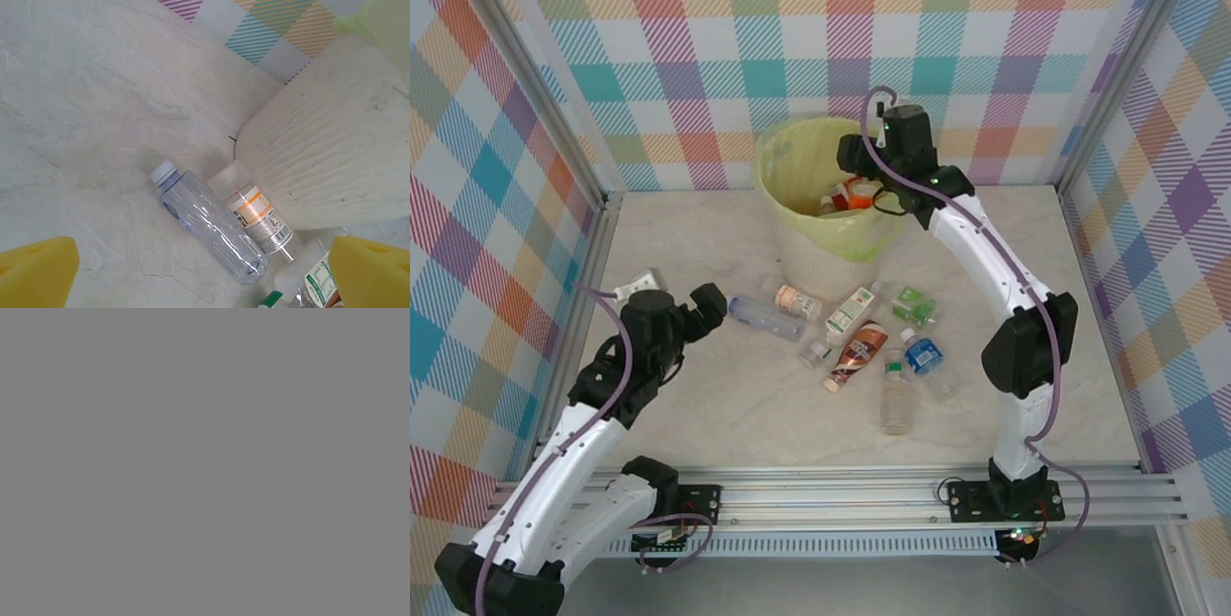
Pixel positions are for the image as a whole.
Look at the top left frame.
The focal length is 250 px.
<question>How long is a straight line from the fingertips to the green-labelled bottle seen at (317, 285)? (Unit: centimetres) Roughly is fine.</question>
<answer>~29 centimetres.</answer>
